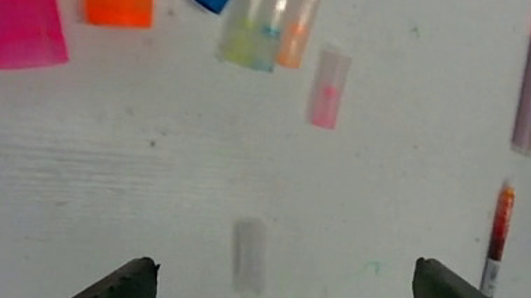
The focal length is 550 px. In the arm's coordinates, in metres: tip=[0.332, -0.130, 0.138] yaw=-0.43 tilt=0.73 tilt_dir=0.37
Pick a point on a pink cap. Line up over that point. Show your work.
Pink cap: at (20, 9)
Spot straight below the gripper: (153, 147)
Error right in the image ≈ -0.045 m
Error up in the image ≈ 0.062 m
Image right, in the arm's axes = (cos(yaw), sin(yaw)) = (cos(-0.43), sin(-0.43)) = (0.909, -0.417)
Image up, in the arm's axes = (-sin(yaw), cos(yaw)) = (0.417, 0.909)
Move = error right * image right + error up * image up = -0.045 * (0.909, -0.417) + 0.062 * (0.417, 0.909) = (-0.015, 0.075) m
Goal = tip + move = (0.332, -0.130) + (-0.015, 0.075) = (0.317, -0.055) m
Length of the move = sqrt((-0.015)^2 + 0.075^2) = 0.076 m
Lined up before moving (within 0.02 m)? 0.076 >= 0.02, so no
